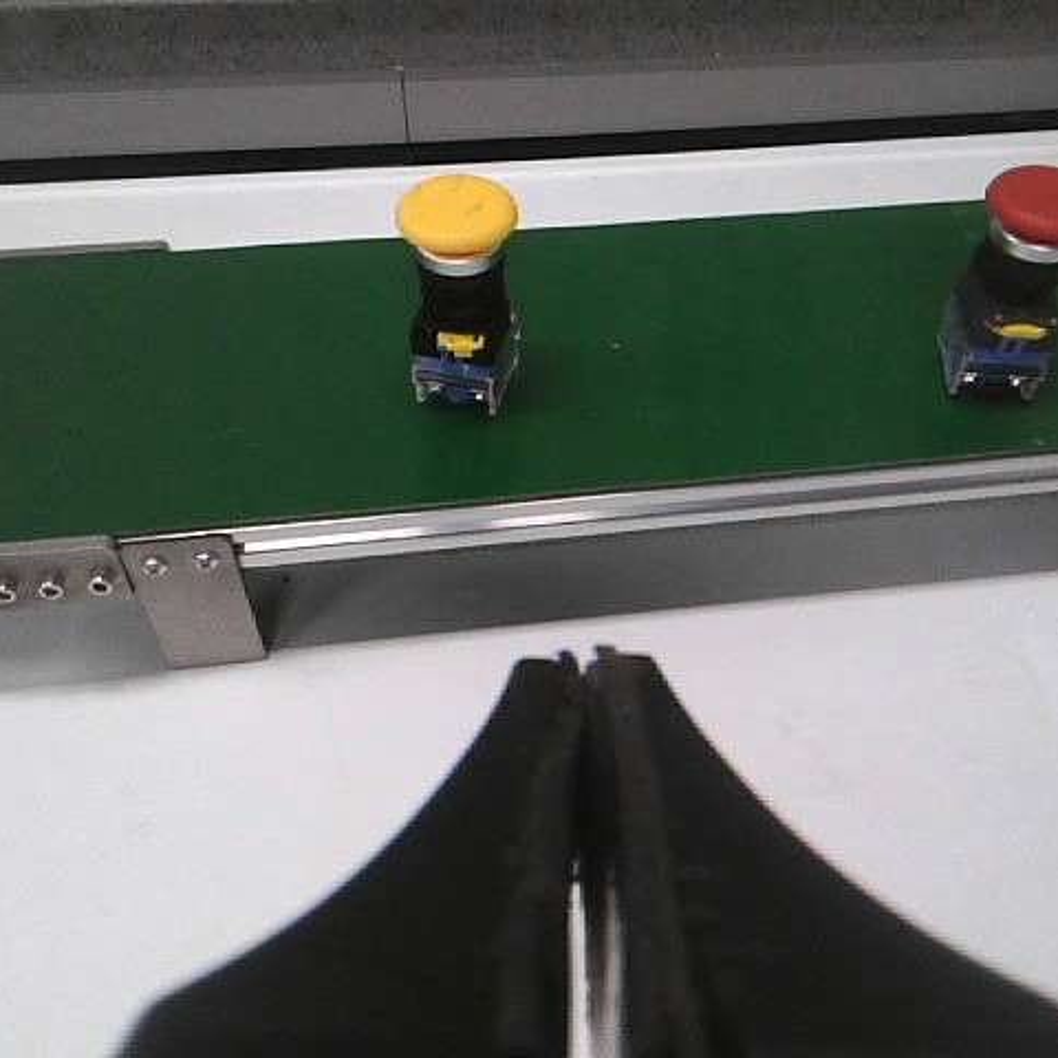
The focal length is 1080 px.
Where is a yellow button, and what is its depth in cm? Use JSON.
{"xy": [459, 214], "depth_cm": 32.6}
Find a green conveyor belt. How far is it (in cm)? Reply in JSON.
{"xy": [214, 386], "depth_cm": 38.1}
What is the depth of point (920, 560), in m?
0.42
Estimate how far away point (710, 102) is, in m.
0.60
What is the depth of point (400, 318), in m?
0.41
